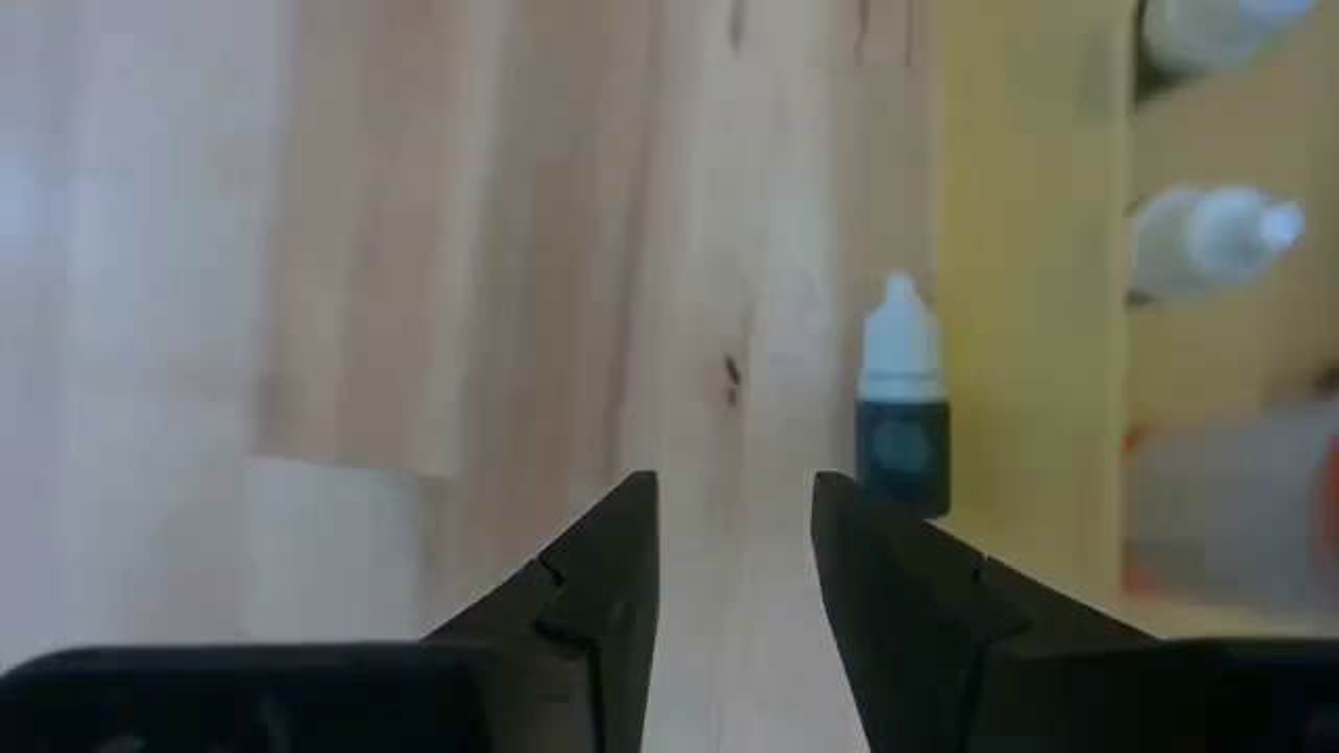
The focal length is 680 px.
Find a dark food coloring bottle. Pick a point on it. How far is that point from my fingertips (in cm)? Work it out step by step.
Where the fingertips would meet: pixel (737, 497), depth: about 10.9 cm
Dark food coloring bottle: pixel (904, 400), depth: about 13.7 cm
Forward = object depth - fingertip depth = 13.7 - 10.9 = 2.8 cm
Right of the fingertips: about 3.6 cm
Down from the fingertips: about -1.5 cm
Straight-line distance = sqrt(forward^2 + right^2 + down^2) = sqrt(2.8^2 + 3.6^2 + (-1.5)^2) = 4.8 cm
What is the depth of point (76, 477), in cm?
14.8
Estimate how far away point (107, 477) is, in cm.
14.8
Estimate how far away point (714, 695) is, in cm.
15.3
